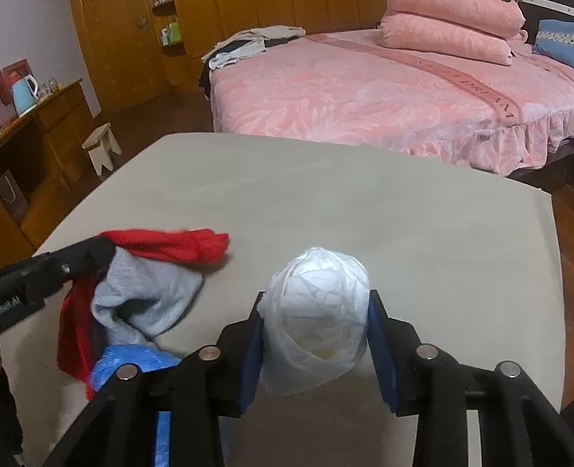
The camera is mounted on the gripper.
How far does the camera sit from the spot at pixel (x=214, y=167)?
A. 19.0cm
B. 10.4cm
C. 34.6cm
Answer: C.
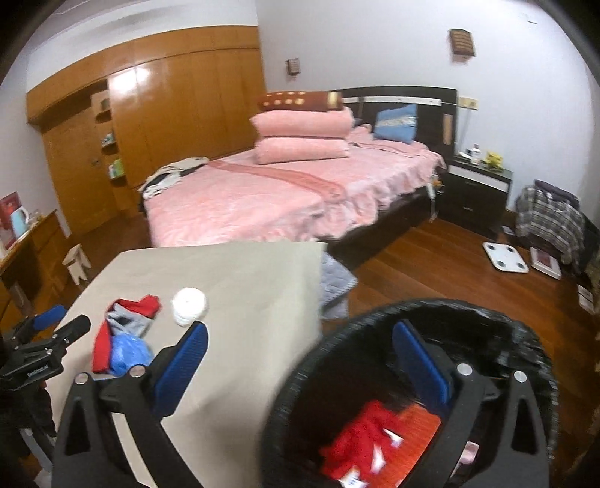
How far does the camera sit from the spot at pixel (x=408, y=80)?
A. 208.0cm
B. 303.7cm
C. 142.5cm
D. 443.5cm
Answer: C.
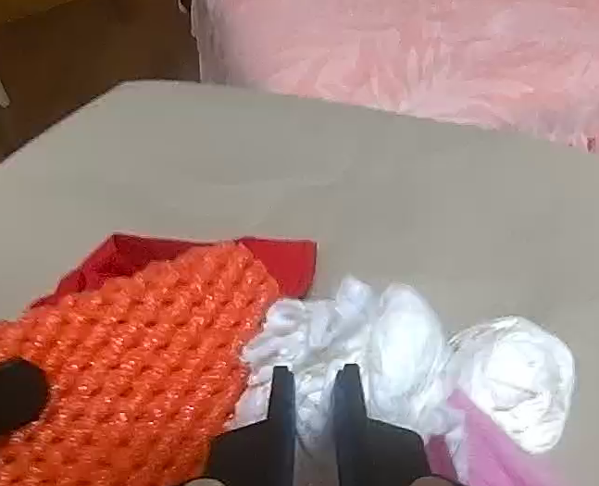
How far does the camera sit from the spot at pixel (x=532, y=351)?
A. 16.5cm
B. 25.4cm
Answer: A.
